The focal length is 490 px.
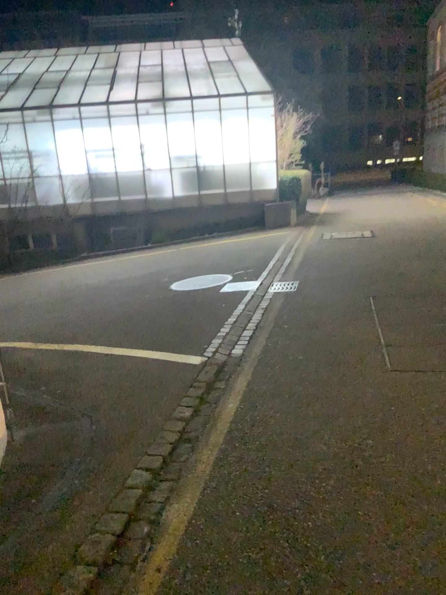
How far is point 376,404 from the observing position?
3.19 meters

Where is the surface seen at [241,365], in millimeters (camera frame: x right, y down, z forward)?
(162, 612, 4102)

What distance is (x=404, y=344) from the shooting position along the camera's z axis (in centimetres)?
416

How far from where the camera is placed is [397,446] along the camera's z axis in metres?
2.70

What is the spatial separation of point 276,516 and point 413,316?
3.12 meters

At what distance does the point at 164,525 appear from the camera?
2270 millimetres

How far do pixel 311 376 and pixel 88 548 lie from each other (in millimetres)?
2065

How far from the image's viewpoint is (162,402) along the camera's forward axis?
3.53 meters

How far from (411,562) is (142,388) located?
2.31 metres

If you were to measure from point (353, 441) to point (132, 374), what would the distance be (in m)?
1.94

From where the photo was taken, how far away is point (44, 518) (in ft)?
7.70

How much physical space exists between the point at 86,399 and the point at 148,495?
1295mm

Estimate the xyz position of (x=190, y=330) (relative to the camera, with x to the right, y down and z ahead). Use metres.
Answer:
(-0.31, 0.39, 4.94)

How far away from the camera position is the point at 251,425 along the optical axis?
3.11 m

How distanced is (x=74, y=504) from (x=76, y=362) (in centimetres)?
205

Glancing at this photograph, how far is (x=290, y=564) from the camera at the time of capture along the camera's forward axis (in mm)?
1974

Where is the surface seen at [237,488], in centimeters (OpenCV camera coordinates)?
(8, 99, 249)

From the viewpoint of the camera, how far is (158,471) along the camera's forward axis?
2691 mm
